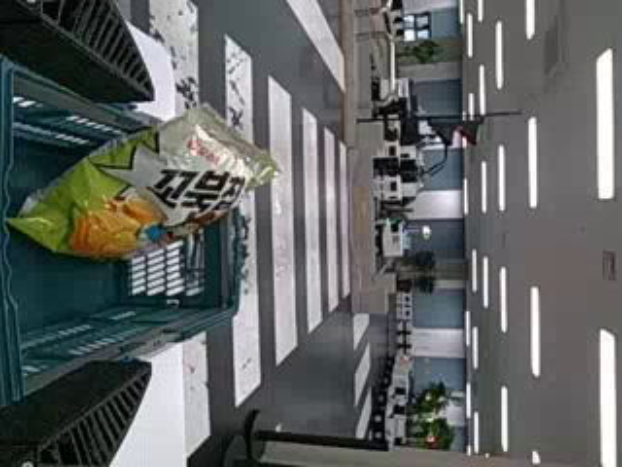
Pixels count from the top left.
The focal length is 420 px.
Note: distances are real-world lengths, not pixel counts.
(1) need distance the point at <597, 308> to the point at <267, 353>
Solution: The vector from the point at <597, 308> to the point at <267, 353> has a length of 3.06 m.
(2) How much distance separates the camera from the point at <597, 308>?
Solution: From the viewpoint of this photo, the point at <597, 308> is 3.84 m away.
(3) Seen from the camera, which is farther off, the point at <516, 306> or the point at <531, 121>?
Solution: Depth comparison of the point at <516, 306> and the point at <531, 121>: the farther is the point at <516, 306>.
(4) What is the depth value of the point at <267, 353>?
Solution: From where the picture was taken, the point at <267, 353> is about 3.10 m away.
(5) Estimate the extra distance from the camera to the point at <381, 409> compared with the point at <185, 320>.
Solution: Along the optical axis, the point at <381, 409> is offset behind the point at <185, 320> by 8.79 m.
